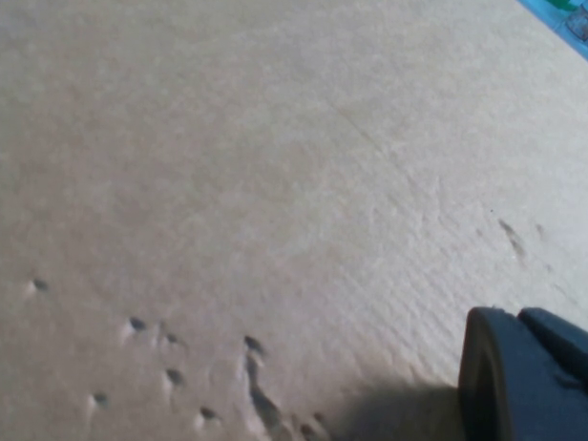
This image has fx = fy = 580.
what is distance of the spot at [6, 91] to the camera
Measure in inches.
about 4.8 in

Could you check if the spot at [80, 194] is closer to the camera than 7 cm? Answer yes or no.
no

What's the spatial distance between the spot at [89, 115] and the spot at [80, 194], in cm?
about 2.1 cm

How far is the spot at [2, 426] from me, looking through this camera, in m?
about 0.088 m

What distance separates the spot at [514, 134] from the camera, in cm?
about 20.2 cm

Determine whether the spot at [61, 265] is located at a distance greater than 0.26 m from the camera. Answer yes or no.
no

